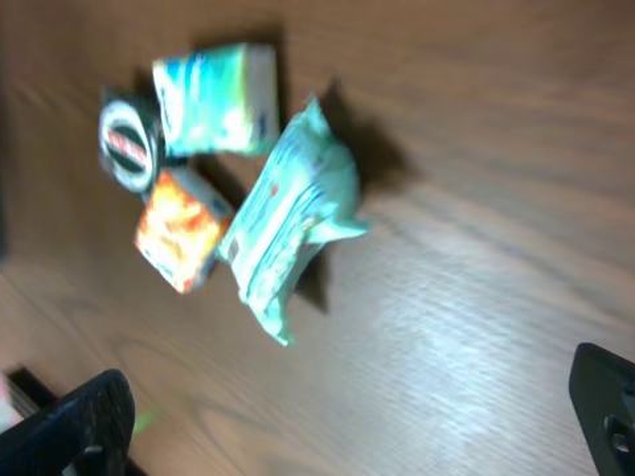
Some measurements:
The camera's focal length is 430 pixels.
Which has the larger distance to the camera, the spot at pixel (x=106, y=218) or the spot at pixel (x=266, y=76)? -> The spot at pixel (x=106, y=218)
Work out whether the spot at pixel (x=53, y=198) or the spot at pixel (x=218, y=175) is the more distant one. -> The spot at pixel (x=53, y=198)
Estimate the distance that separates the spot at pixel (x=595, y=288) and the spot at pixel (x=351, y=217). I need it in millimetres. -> About 109 mm
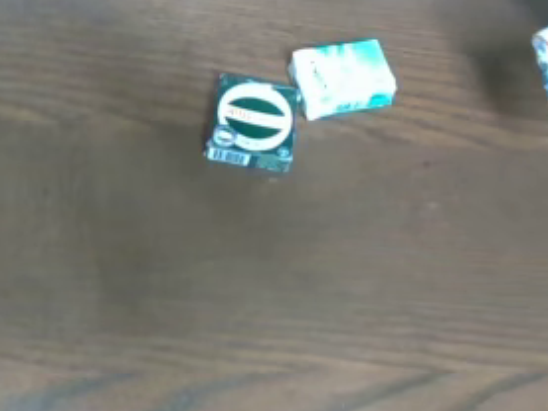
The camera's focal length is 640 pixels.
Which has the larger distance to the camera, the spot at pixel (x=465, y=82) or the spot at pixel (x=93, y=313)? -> The spot at pixel (x=465, y=82)
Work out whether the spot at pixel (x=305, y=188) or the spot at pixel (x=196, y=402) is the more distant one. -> The spot at pixel (x=305, y=188)
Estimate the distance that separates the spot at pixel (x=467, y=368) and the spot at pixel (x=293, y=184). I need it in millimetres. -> About 184 mm
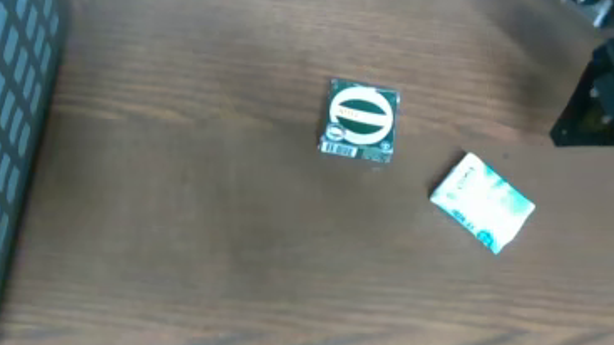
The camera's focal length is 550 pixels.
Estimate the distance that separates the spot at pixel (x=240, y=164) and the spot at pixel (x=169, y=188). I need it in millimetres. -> About 62 mm
